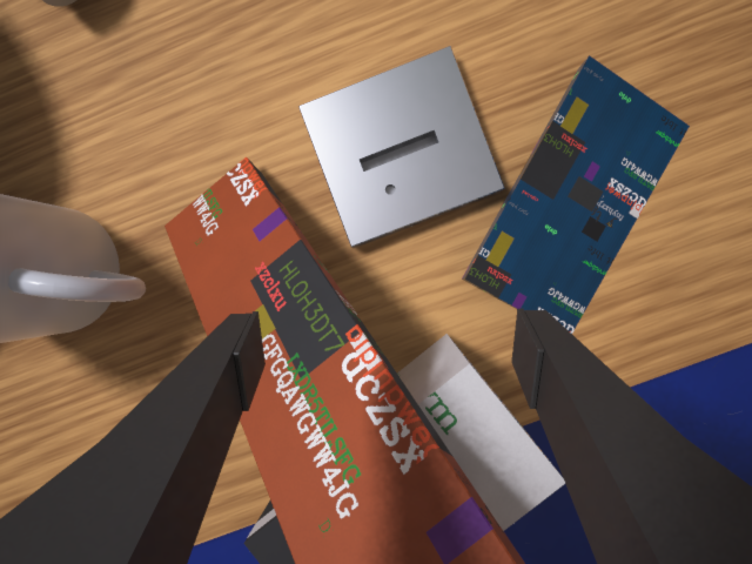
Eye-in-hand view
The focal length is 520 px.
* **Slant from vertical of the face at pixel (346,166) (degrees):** 90
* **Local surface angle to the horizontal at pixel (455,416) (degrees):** 0
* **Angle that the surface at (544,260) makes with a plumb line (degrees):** 76
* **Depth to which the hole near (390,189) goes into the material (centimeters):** 0.5
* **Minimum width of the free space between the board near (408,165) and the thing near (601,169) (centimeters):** 0.4
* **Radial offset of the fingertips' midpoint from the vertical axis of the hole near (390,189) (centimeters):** 6.0
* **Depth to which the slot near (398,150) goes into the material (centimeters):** 1.0
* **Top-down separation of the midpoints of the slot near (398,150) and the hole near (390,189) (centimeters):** 2.0
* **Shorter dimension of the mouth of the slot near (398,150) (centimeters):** 0.7
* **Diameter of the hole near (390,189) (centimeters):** 0.5
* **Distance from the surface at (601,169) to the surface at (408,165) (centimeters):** 9.9
